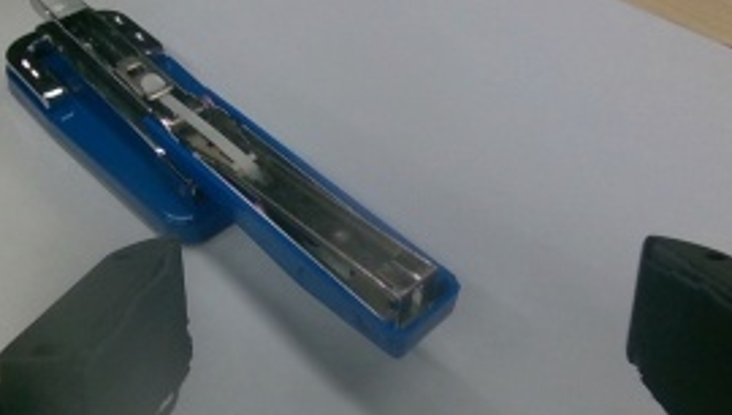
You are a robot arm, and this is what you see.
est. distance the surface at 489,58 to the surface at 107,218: 180 mm
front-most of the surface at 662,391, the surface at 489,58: the surface at 662,391
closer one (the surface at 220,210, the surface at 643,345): the surface at 643,345
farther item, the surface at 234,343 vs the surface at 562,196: the surface at 562,196
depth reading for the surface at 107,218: 203 mm
